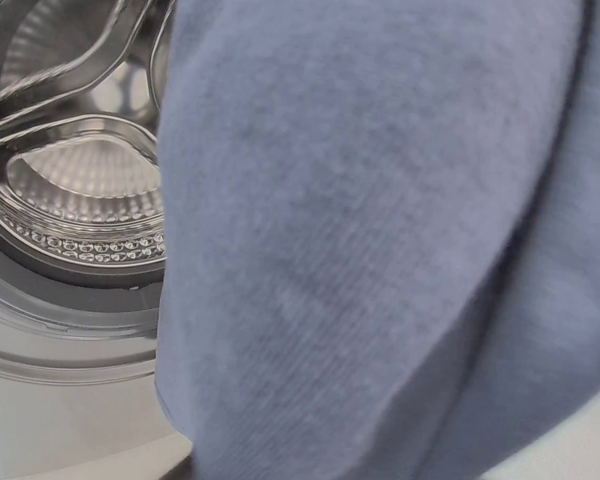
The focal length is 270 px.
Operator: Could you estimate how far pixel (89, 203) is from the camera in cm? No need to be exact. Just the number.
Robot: 38
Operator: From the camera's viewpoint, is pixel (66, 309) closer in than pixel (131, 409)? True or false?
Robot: True.
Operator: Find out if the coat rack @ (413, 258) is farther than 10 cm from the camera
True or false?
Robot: Coat rack not visible.
